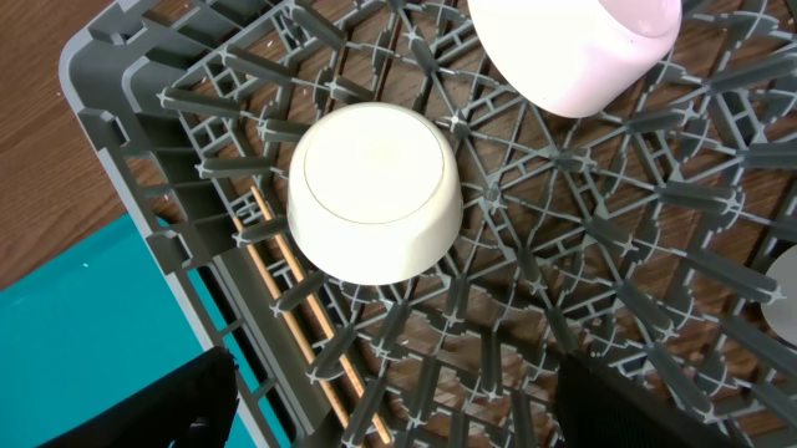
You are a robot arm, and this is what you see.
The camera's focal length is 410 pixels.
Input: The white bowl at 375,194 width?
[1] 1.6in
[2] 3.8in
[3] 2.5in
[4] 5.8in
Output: 2
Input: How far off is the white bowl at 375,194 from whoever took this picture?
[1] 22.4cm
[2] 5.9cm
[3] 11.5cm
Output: 1
